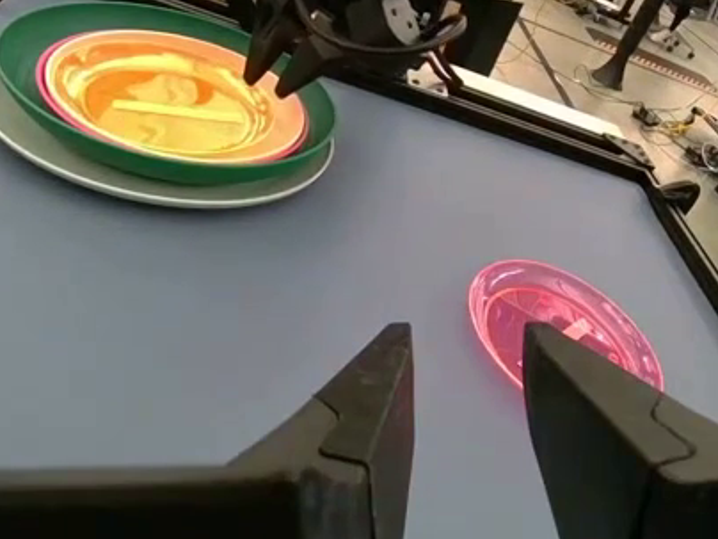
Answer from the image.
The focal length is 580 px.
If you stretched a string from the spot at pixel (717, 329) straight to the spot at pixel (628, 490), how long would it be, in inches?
Close to 21 in.
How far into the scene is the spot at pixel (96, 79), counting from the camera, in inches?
Approximately 17 in.
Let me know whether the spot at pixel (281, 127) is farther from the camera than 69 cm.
No
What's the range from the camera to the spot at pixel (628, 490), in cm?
I'd say 6 cm.
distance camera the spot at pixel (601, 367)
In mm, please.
Its depth is about 82 mm.
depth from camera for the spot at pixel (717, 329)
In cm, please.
I'd estimate 51 cm.
